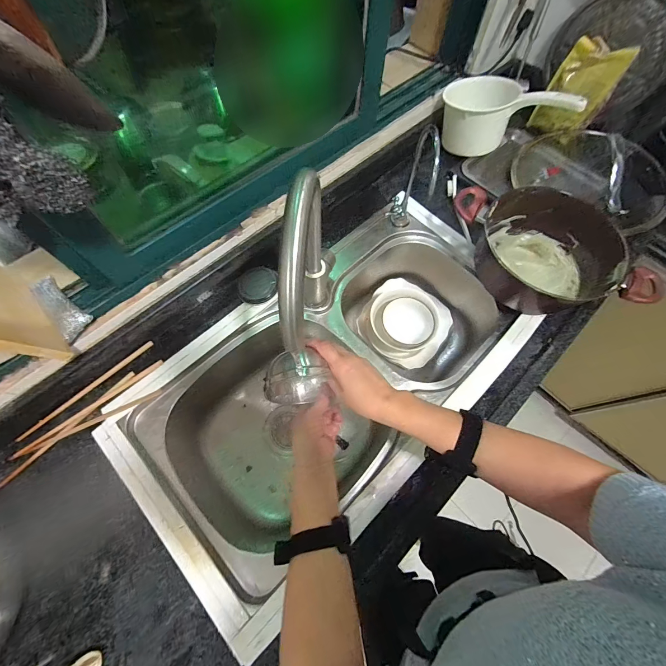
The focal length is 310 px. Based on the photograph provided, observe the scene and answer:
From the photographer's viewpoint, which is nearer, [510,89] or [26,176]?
[26,176]

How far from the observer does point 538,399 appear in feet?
4.381

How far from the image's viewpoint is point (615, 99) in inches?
28.25

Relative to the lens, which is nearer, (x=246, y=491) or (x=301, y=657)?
(x=301, y=657)

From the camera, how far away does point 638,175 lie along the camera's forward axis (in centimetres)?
64.8

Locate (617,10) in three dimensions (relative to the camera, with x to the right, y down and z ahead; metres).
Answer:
(0.577, -0.656, 0.633)

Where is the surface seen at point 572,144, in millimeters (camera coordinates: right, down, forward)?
(583, -460, 758)

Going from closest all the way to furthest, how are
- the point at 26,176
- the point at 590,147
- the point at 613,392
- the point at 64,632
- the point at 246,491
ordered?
the point at 26,176 < the point at 64,632 < the point at 246,491 < the point at 590,147 < the point at 613,392

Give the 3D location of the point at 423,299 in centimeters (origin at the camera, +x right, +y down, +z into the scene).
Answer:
(19.8, -7.4, 67.9)

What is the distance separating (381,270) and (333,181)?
0.226 meters

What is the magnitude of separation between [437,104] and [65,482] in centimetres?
101.3

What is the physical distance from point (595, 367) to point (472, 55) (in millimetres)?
1041

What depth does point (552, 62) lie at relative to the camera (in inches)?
29.54

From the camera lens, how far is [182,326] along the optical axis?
0.566m

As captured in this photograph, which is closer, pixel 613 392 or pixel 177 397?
pixel 177 397

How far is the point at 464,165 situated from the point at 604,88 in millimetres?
299

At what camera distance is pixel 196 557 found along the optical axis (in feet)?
1.419

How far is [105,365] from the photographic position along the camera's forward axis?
1.687 ft

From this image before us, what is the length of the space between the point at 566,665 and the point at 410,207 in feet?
2.271

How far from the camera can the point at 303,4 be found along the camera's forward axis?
55.6 centimetres

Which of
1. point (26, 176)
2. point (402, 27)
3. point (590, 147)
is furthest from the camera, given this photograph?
point (402, 27)

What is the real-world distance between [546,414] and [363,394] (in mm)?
1292

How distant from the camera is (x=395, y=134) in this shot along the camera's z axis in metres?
0.679
